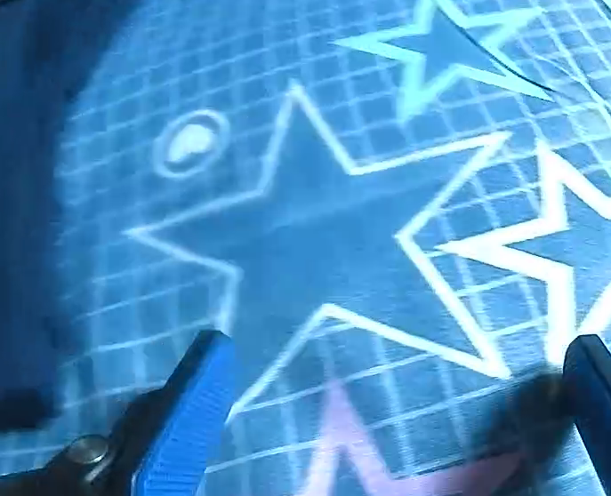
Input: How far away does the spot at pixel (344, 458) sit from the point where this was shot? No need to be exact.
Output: About 133 mm
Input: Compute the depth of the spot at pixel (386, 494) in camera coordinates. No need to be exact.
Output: About 125 mm
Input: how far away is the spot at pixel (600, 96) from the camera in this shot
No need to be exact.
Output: About 170 mm
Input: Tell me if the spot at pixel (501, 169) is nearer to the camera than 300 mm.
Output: Yep
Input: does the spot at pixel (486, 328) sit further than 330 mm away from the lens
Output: Nope
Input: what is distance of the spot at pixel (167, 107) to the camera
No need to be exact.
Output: About 212 mm
